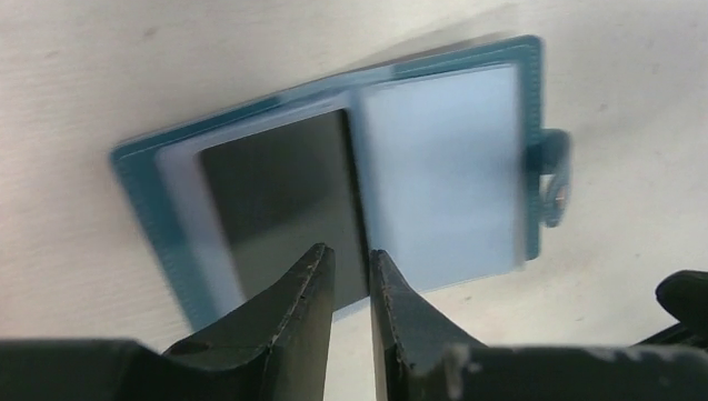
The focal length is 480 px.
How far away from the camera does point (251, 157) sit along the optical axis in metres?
0.162

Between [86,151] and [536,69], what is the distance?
0.160 m

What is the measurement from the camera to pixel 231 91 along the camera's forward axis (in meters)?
0.163

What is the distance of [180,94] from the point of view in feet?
0.514

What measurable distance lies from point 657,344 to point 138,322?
1.301 ft

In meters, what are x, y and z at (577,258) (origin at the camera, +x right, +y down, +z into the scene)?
(0.137, 0.035, 0.290)

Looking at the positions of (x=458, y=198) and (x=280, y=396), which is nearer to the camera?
(x=280, y=396)

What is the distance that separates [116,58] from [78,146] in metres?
0.030

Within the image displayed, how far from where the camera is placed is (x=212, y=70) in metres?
0.158

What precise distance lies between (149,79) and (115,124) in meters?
0.018

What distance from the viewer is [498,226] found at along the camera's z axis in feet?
0.686

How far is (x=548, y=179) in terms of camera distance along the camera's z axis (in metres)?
0.202

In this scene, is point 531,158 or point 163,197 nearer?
point 163,197

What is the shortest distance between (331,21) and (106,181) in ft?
0.303

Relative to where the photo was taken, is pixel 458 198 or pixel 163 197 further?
pixel 458 198

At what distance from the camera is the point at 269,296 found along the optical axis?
101 millimetres

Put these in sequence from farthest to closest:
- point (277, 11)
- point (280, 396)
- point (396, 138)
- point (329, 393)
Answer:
point (329, 393) > point (396, 138) > point (277, 11) > point (280, 396)

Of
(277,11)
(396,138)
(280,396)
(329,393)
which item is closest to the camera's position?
(280,396)

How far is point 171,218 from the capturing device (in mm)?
165

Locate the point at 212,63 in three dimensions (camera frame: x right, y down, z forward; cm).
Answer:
(-4.6, -4.4, 15.7)

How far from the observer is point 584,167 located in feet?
0.845

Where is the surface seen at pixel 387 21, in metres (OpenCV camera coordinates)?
(0.012, -0.066, 0.176)

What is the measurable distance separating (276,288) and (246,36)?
0.091 meters
